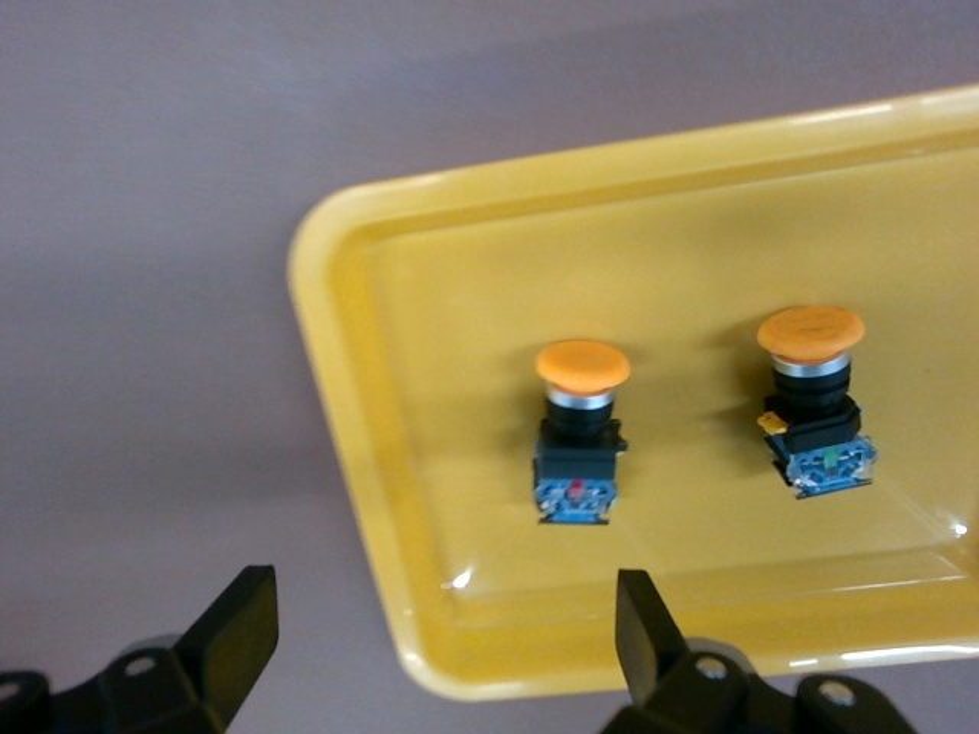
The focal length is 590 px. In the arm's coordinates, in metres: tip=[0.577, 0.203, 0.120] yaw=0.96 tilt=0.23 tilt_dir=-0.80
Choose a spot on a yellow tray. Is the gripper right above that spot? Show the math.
Yellow tray: pixel (658, 248)
Going straight down, the gripper lands at: (479, 406)
Offset right in the picture ≈ 0.077 m
Offset up in the picture ≈ 0.075 m
Picture right, in the arm's axes = (cos(yaw), sin(yaw)) = (cos(0.96), sin(0.96)) = (0.574, 0.819)
Picture up, in the arm's axes = (-sin(yaw), cos(yaw)) = (-0.819, 0.574)
Move = offset right * picture right + offset up * picture up = 0.077 * (0.574, 0.819) + 0.075 * (-0.819, 0.574) = (-0.017, 0.106) m
Goal = tip + move = (0.577, 0.203) + (-0.017, 0.106) = (0.560, 0.309) m
Distance to move = sqrt((-0.017)^2 + 0.106^2) = 0.107 m
Lined up (within 0.02 m)? 0.107 >= 0.02, so no
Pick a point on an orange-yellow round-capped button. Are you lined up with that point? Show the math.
Orange-yellow round-capped button: pixel (578, 366)
Going straight down, the gripper lands at: (479, 406)
Offset right in the picture ≈ 0.043 m
Offset up in the picture ≈ 0.030 m
Picture right, in the arm's axes = (cos(yaw), sin(yaw)) = (cos(0.96), sin(0.96)) = (0.574, 0.819)
Picture up, in the arm's axes = (-sin(yaw), cos(yaw)) = (-0.819, 0.574)
Move = offset right * picture right + offset up * picture up = 0.043 * (0.574, 0.819) + 0.030 * (-0.819, 0.574) = (0.000, 0.052) m
Goal = tip + move = (0.577, 0.203) + (0.000, 0.052) = (0.577, 0.255) m
Distance to move = sqrt(0.000^2 + 0.052^2) = 0.052 m
Lined up (within 0.02 m)? 0.052 >= 0.02, so no
